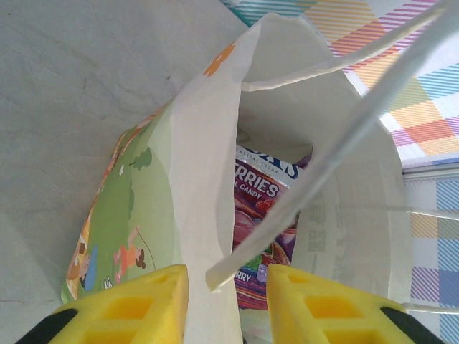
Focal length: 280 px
* **the purple packet located at <254, 208> z distance from camera (inches):** 9.3
* **left or right the purple packet located at <254, 208>:** right
